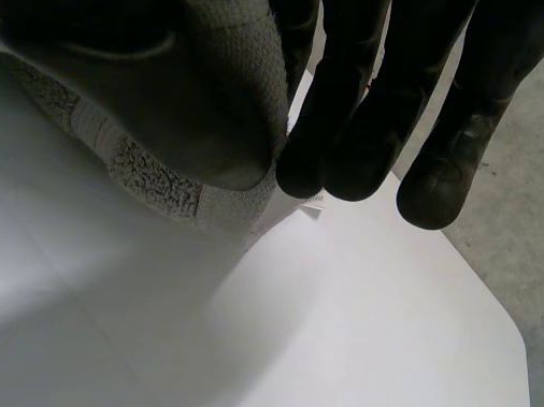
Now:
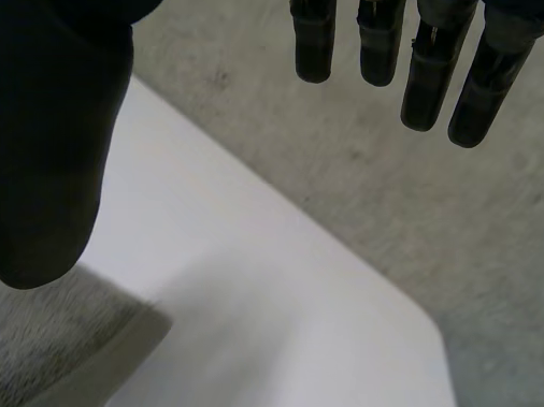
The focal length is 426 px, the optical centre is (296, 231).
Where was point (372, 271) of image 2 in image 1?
[473, 272]
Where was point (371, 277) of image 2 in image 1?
[472, 277]
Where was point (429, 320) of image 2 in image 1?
[517, 329]
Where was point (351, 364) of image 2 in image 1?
[451, 341]
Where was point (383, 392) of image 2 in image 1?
[473, 372]
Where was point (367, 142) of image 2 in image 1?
[497, 155]
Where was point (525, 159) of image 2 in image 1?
out of view
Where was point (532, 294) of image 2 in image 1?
out of view
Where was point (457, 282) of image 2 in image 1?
out of view
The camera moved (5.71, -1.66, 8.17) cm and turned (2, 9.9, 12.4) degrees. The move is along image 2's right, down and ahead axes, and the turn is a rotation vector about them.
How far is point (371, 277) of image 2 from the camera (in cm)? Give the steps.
In image 1: (472, 277)
Lens distortion: small
Without the rotation = (472, 277) rotated by (-2, -9.9, -12.4) degrees = (399, 260)
Shift in x = 399 - 371 = 28 px
Pixels from centre = 399 - 296 = 103 px
Depth = (focal length * move right - pixels from centre * move ahead) / shift = (426 * 5.71 - 103 * 8.17) / 28 = (2432.46 - 841.51) / 28 = 1590.95 / 28 = 56.8 cm
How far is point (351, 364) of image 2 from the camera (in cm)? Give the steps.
In image 1: (451, 341)
Lens distortion: small
Without the rotation = (451, 341) rotated by (-2, -9.9, -12.4) degrees = (394, 324)
Shift in x = 394 - 351 = 43 px
Pixels from centre = 394 - 296 = 98 px
Depth = (focal length * move right - pixels from centre * move ahead) / shift = (426 * 5.71 - 98 * 8.17) / 43 = (2432.46 - 800.66) / 43 = 1631.8 / 43 = 37.9 cm
